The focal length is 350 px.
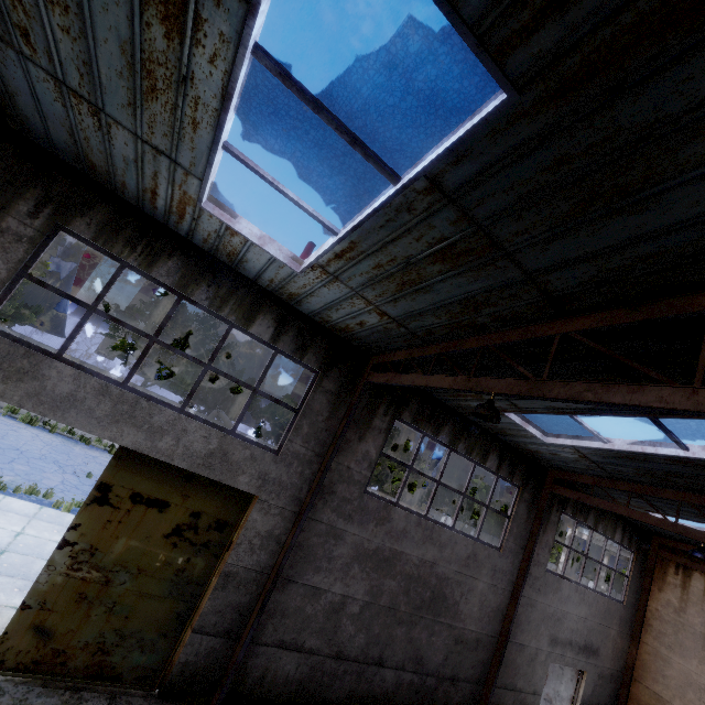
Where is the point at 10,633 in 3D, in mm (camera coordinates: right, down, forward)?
(-5666, 4663, 5840)

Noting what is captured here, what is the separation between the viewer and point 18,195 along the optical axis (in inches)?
231

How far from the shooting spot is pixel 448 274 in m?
4.95

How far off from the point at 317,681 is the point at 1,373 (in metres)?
8.99

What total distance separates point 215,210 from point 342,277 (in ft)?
7.66

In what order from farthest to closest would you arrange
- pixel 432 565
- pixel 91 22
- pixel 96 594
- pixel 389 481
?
pixel 389 481 > pixel 432 565 > pixel 96 594 > pixel 91 22

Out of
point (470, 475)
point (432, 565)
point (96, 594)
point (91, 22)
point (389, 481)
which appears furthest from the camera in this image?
point (389, 481)

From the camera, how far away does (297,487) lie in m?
7.96

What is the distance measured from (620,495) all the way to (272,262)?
1311cm

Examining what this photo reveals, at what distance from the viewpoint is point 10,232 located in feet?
19.0

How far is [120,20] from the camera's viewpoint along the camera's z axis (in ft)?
11.3

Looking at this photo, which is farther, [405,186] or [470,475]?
[470,475]

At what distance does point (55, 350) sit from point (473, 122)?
2375 cm

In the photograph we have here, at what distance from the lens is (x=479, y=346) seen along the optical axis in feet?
19.4

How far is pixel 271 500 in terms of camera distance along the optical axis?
7676mm

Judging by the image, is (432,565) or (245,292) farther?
(432,565)

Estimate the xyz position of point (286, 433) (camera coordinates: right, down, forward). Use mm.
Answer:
(-1475, 1822, 7934)

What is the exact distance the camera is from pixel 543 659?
1170cm

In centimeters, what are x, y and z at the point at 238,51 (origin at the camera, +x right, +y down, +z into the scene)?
(-104, -275, 321)

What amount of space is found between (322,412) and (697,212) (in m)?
6.92

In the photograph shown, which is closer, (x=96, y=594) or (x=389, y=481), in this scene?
(x=96, y=594)

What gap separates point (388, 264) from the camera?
208 inches

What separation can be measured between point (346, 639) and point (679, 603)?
1428cm
